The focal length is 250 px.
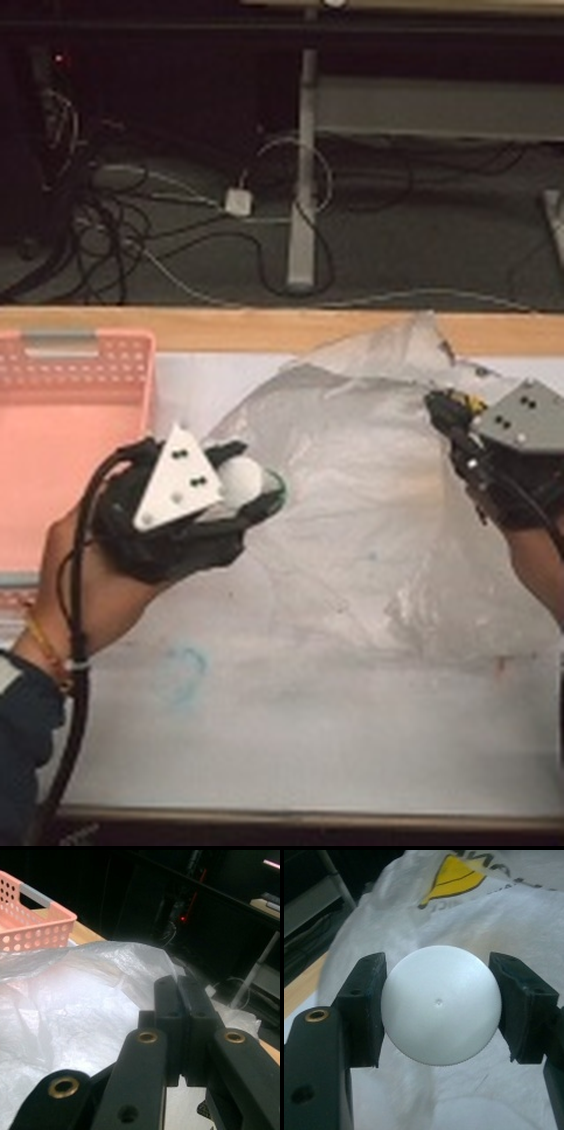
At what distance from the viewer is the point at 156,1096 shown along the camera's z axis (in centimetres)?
5.2

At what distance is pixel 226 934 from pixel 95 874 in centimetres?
92.1

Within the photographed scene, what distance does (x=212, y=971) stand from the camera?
1.829 meters

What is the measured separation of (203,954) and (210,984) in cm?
25.6

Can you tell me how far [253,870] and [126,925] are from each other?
91.2cm

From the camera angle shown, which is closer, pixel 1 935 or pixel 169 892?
pixel 1 935

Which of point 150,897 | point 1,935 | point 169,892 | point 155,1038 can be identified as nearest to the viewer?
point 155,1038

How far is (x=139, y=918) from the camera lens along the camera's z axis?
1586 mm

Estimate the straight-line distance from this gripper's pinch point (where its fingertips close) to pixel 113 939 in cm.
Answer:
154.5

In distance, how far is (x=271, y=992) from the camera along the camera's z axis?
154.0 cm

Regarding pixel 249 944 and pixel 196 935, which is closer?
pixel 249 944

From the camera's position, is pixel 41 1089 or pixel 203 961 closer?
pixel 41 1089

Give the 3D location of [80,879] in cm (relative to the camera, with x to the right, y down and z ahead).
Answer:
(-31.4, -59.4, 138.1)

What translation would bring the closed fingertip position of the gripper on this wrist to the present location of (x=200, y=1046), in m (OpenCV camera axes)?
(0.003, 0.011, -0.034)

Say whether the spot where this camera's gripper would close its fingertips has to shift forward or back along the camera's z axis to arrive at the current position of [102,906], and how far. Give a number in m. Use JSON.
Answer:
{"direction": "forward", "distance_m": 1.377}

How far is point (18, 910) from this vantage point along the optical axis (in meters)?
0.462

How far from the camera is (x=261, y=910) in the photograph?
997 mm

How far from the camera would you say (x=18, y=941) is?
33.3 centimetres

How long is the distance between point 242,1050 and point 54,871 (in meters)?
1.483

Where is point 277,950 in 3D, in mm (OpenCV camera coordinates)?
(806, -230, 1438)

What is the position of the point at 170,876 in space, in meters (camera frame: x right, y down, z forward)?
(0.137, -0.497, 1.097)

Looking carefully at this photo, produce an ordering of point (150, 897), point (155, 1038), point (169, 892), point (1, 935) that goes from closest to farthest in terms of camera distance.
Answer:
point (155, 1038) → point (1, 935) → point (150, 897) → point (169, 892)

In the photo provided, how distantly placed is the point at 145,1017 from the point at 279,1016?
1.992m

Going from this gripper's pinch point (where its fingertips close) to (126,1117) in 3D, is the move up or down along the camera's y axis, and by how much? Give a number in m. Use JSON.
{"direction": "down", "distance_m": 0.019}

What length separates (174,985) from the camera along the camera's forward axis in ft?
0.356

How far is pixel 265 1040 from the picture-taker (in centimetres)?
152.4

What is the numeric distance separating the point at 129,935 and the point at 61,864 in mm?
545
